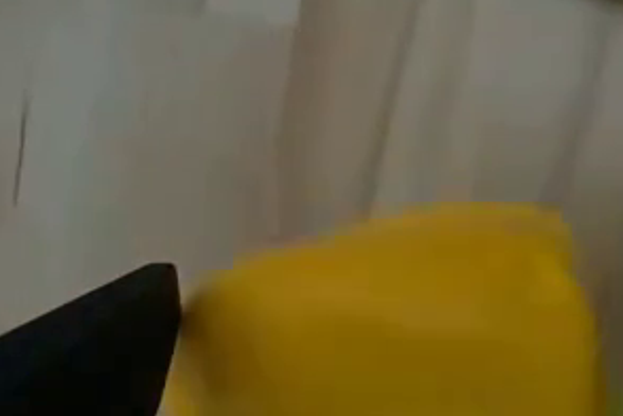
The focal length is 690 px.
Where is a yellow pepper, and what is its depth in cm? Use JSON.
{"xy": [390, 378], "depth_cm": 8.8}
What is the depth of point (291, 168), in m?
0.15
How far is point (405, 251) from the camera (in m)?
0.09
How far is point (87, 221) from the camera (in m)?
0.16
